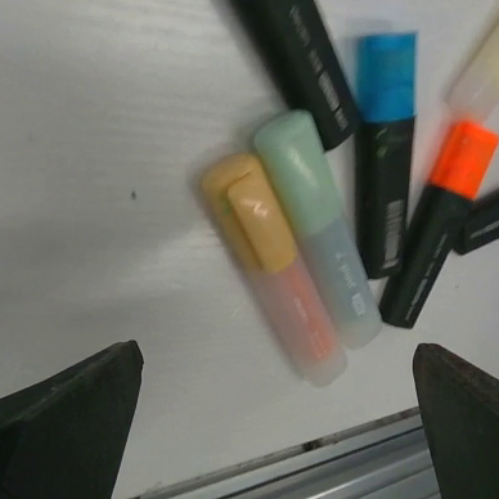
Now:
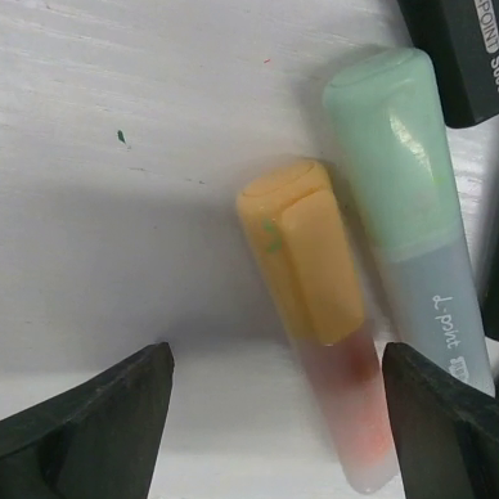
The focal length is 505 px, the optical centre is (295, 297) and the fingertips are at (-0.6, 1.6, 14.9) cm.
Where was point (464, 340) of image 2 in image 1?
[357, 281]
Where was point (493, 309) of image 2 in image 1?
[366, 258]
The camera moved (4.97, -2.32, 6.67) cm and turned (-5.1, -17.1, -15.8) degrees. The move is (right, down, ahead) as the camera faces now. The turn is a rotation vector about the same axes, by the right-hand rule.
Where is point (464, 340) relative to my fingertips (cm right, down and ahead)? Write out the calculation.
In image 1: (357, 281)
Lens distortion: small
Without the rotation = (357, 281) rotated by (5.1, 17.1, 15.8) degrees = (529, 274)
Disparity in y = 274 - 340 = -66 px
Pixels from centre = 274 - 297 = -23 px
Depth = (focal length * move down - pixels from centre * move ahead) / disparity = (505 * (-2.32) - (-23) * 6.67) / (-66) = (-1171.6 - (-153.41)) / (-66) = -1018.19 / (-66) = 15.4 cm
Right of the camera = (x - centre x) * depth / focal length = (464 - 295) * 15.4 / 505 = 5.2 cm
Down from the camera = (y - centre y) * depth / focal length = (340 - 297) * 15.4 / 505 = 1.3 cm
From the fingertips = (right, down, depth) - fingertips = (5.2, 1.3, 15.4) - (-0.6, 1.6, 14.9) = (5.8, -0.3, 0.5) cm
Would the fingertips close on that exact spot? no
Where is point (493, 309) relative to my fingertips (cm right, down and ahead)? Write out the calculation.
In image 1: (366, 258)
Lens distortion: small
Without the rotation = (366, 258) rotated by (5.1, 17.1, 15.8) degrees = (547, 252)
Disparity in y = 252 - 309 = -57 px
Pixels from centre = 252 - 297 = -45 px
Depth = (focal length * move down - pixels from centre * move ahead) / disparity = (505 * (-2.32) - (-45) * 6.67) / (-57) = (-1171.6 - (-300.15)) / (-57) = -871.45 / (-57) = 15.3 cm
Right of the camera = (x - centre x) * depth / focal length = (493 - 295) * 15.3 / 505 = 6.0 cm
Down from the camera = (y - centre y) * depth / focal length = (309 - 297) * 15.3 / 505 = 0.4 cm
From the fingertips = (right, down, depth) - fingertips = (6.0, 0.4, 15.3) - (-0.6, 1.6, 14.9) = (6.6, -1.2, 0.4) cm
Would the fingertips close on that exact spot? no
